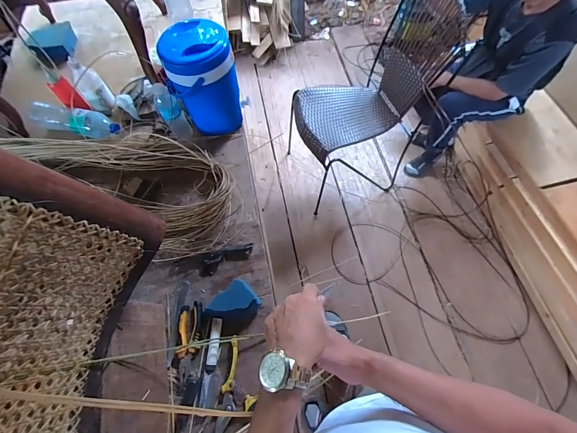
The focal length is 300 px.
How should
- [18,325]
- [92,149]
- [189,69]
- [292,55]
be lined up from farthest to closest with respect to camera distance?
[292,55] > [92,149] > [189,69] > [18,325]

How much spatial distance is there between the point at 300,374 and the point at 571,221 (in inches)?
54.24

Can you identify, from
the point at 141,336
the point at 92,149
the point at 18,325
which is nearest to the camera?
the point at 18,325

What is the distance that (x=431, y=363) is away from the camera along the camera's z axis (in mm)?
1250

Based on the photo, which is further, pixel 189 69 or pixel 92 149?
pixel 92 149

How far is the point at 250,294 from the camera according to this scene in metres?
0.660

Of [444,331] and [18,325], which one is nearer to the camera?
[18,325]

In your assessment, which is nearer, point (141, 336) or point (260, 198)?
point (141, 336)

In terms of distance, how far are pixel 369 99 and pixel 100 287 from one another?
4.183 ft

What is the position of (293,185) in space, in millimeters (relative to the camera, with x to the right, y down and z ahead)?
(27, -173, 1665)

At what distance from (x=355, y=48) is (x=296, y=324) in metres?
2.232

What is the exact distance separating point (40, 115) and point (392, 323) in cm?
148.0

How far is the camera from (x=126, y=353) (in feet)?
1.817

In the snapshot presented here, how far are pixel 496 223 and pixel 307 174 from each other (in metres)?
0.979

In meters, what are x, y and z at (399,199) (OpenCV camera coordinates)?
(0.597, -0.094, 1.608)

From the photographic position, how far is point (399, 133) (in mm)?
1750

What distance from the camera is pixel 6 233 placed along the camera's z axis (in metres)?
0.360

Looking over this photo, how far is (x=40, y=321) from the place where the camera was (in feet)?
1.383

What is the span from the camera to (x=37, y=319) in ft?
1.364

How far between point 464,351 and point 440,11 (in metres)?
1.339

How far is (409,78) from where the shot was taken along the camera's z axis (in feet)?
3.997

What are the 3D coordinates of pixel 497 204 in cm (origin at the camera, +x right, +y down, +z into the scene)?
(100.7, -5.6, 144.2)

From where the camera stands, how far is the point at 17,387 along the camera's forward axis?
397 millimetres
